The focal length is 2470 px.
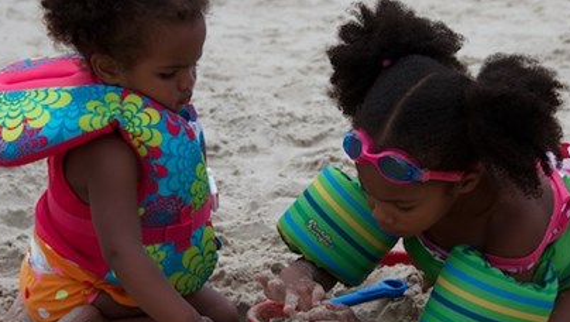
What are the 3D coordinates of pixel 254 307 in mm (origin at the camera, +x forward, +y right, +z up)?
(6822, -84, -403)

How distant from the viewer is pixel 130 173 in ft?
20.9

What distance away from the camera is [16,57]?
11679 millimetres

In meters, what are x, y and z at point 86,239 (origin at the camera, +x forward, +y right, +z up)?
(6.68, -0.53, -0.21)

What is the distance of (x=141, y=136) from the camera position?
6390 mm

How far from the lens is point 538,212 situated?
6307 mm

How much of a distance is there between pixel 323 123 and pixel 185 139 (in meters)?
3.43

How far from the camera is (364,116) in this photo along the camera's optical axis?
20.0 ft

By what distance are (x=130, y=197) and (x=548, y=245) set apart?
3.53ft

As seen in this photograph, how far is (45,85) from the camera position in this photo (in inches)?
254

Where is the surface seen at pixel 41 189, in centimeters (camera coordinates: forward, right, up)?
(879, -86, -10)

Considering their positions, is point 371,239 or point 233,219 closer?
point 371,239

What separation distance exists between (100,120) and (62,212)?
0.50 metres

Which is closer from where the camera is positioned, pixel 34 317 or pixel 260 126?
pixel 34 317

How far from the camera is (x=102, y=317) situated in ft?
22.4

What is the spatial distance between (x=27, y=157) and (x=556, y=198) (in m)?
1.37

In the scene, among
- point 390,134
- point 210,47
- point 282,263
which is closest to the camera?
point 390,134

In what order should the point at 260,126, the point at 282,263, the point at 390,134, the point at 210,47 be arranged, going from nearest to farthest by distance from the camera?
1. the point at 390,134
2. the point at 282,263
3. the point at 260,126
4. the point at 210,47

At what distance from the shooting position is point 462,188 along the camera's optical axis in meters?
6.09

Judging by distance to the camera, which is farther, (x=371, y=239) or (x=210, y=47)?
(x=210, y=47)

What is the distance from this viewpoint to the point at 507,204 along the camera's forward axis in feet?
20.5

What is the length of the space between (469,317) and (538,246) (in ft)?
1.01

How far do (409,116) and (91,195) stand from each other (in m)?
0.93
